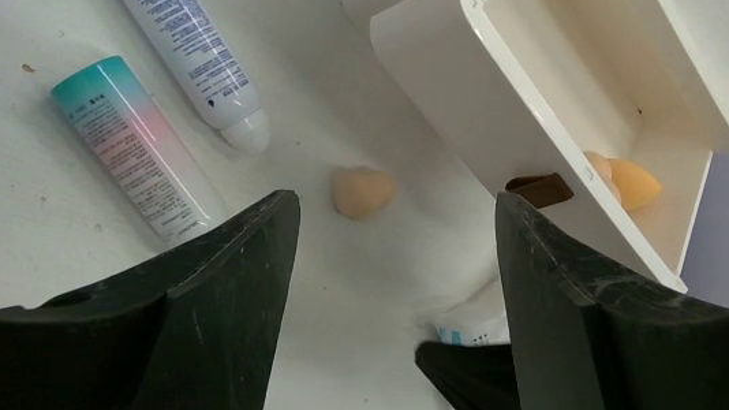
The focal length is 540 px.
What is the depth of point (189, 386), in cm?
8.1
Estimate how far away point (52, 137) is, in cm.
32.6
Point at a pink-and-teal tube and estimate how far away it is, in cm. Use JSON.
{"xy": [111, 110], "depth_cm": 31.1}
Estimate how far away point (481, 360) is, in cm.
30.2
